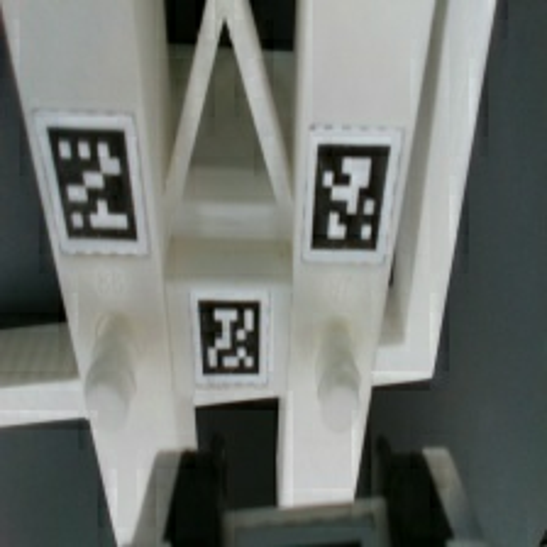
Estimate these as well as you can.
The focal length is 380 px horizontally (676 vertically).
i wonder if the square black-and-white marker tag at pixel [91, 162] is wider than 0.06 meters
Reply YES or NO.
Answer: NO
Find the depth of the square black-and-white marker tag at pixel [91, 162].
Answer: 4 inches
